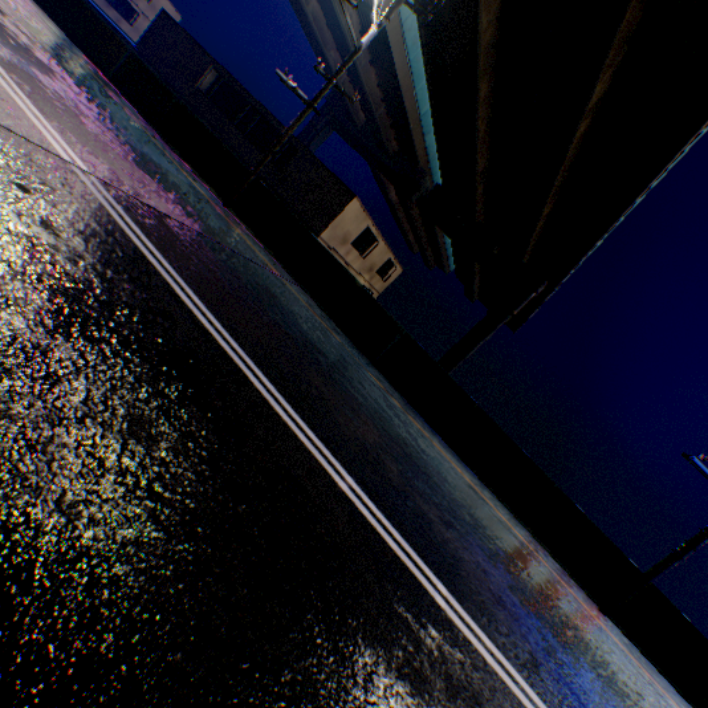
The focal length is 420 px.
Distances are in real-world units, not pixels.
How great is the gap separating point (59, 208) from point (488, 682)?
19.4 feet

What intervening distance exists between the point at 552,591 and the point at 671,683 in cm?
540

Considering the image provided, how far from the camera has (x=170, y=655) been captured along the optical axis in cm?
174

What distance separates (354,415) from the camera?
6.68 m

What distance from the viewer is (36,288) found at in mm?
2984

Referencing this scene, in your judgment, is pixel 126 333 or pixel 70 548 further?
pixel 126 333

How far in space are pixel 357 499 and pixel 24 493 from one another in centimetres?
307

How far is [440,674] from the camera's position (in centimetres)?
310

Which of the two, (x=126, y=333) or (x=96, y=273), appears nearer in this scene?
(x=126, y=333)

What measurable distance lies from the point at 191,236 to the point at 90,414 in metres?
5.67

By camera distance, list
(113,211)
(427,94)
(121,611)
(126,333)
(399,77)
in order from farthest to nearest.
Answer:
(427,94)
(399,77)
(113,211)
(126,333)
(121,611)

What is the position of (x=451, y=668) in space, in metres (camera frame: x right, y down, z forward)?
(0.77, 2.49, 3.26)

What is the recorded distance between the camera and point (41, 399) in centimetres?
227

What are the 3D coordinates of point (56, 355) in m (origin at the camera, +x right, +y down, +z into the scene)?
(-1.83, 0.02, 2.61)

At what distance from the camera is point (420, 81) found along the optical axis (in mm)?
36438

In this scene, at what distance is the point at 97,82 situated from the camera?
42.3 ft

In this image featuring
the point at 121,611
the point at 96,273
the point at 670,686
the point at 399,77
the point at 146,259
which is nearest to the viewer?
the point at 121,611

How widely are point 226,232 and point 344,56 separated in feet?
107

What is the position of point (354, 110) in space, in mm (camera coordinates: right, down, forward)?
(77, -26632, 47492)

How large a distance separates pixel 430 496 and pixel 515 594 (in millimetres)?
1756

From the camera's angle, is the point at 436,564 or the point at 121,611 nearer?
the point at 121,611

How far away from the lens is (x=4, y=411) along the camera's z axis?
2046 millimetres

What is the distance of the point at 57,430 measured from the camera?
7.21ft
